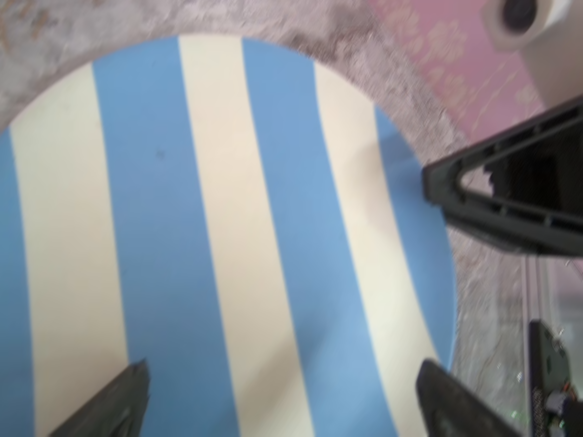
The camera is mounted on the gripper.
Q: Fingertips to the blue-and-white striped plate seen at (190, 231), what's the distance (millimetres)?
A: 61 millimeters
